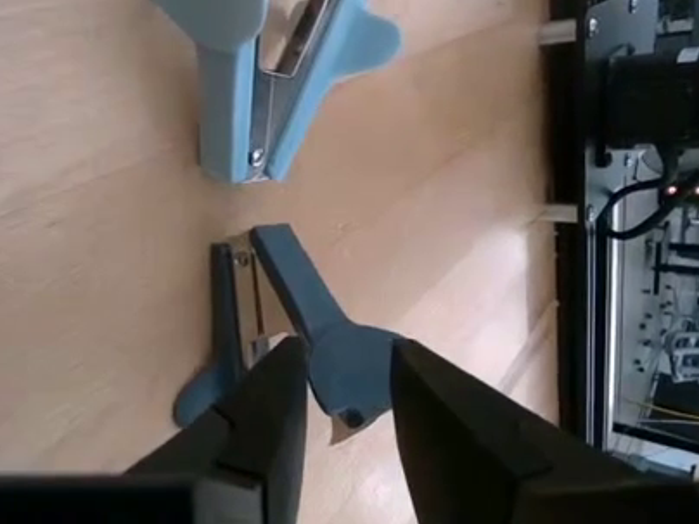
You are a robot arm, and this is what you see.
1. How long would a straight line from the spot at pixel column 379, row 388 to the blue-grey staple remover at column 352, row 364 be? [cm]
Roughly 0.7 centimetres.
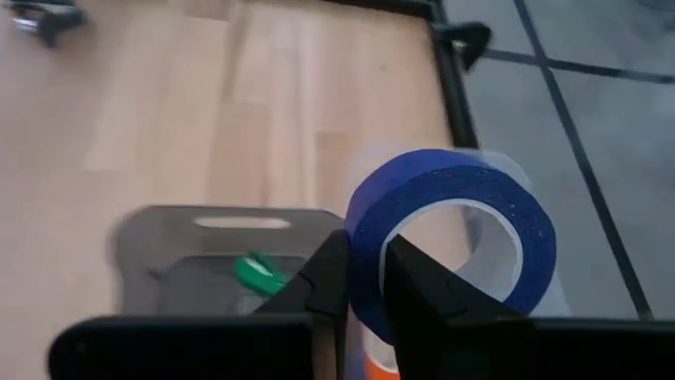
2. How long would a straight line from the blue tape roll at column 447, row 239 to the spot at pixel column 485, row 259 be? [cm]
Roughly 20.0 centimetres.
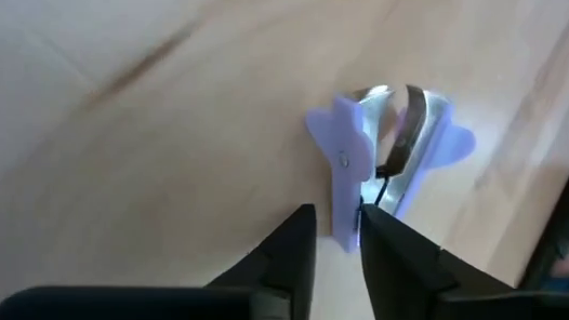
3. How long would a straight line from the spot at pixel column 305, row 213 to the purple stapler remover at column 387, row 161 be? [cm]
Roughly 3.6 centimetres.
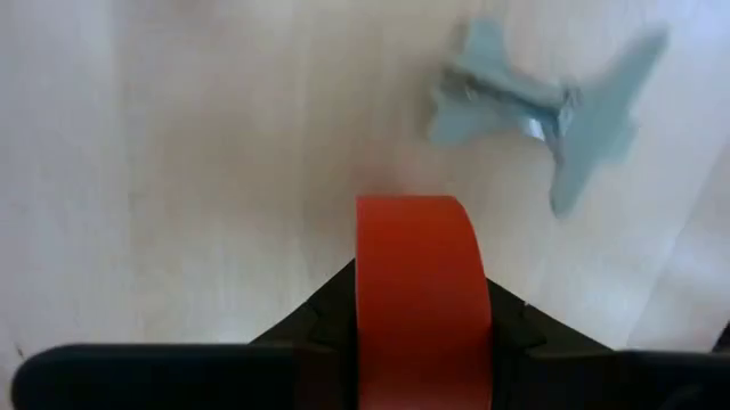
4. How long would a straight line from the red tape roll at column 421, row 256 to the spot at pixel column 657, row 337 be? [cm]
Roughly 17.0 centimetres.
